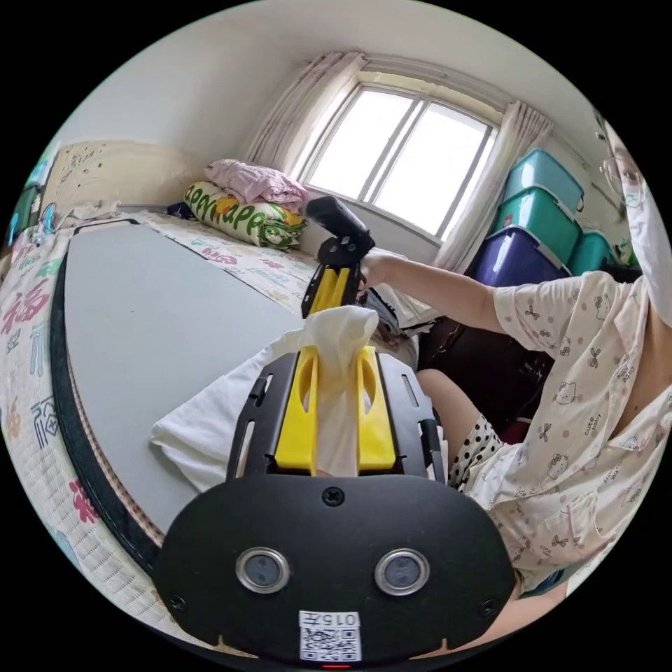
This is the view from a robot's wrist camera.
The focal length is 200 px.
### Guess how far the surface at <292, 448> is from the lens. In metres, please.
It's 0.065 m away.

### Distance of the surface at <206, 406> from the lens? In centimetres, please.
Roughly 20.8 cm from the viewpoint.

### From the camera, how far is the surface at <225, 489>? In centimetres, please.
4.4 cm, roughly.

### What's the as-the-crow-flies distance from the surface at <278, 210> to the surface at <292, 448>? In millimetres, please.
Estimated: 1715 mm.

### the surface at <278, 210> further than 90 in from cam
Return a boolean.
false

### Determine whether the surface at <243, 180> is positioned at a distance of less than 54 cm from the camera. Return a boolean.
false

